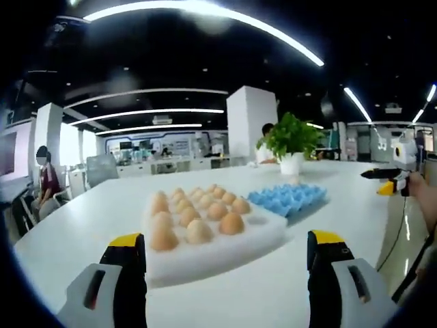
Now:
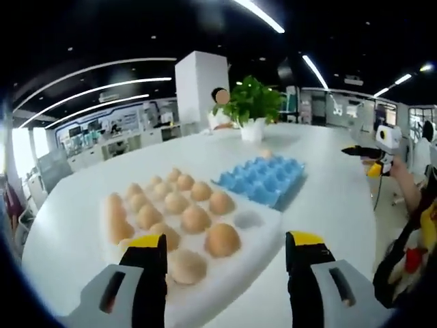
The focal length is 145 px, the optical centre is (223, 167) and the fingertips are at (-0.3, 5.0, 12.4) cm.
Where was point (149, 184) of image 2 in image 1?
[191, 191]
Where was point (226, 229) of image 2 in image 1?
[235, 217]
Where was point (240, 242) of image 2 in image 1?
[243, 230]
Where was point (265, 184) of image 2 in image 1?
[282, 201]
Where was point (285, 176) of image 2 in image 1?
[302, 198]
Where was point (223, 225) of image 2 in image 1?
[234, 214]
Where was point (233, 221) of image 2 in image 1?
[245, 218]
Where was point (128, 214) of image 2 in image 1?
[169, 205]
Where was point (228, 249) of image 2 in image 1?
[232, 231]
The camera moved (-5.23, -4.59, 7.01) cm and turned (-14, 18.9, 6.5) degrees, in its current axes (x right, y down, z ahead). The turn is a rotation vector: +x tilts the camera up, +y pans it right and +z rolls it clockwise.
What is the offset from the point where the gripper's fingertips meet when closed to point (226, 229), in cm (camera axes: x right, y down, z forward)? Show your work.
In image 1: (235, 217)
Lens distortion: small
Corrected for the turn = (235, 217) rotated by (14, -18.9, -6.5) degrees = (190, 181)
Shift in y = 181 − 229 = -48 px
Pixels from centre = 181 − 167 = 14 px
Depth = (focal length × move down − pixels from centre × move ahead) / shift = (145 × (-4.59) − 14 × 7.01) / (-48) = (-665.55 − 98.14) / (-48) = -763.69 / (-48) = 15.9 cm
Right of the camera ≈ 0.3 cm
Down from the camera ≈ 7.3 cm
From the fingertips = (right, down, depth) − fingertips = (0.3, 7.3, 15.9) − (-0.3, 5.0, 12.4) = (0.6, 2.3, 3.5) cm
Would closing now pinch that exact spot? no
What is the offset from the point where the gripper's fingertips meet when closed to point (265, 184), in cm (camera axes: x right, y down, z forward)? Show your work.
In image 1: (282, 201)
Lens distortion: too large to triangulate
Estimated depth ≈ 27.6 cm
Right of the camera ≈ 8.4 cm
Down from the camera ≈ 3.5 cm
From the fingertips = (right, down, depth) − fingertips = (8.4, 3.5, 27.6) − (-0.3, 5.0, 12.4) = (8.7, -1.5, 15.2) cm
Would closing now pinch that exact spot? no
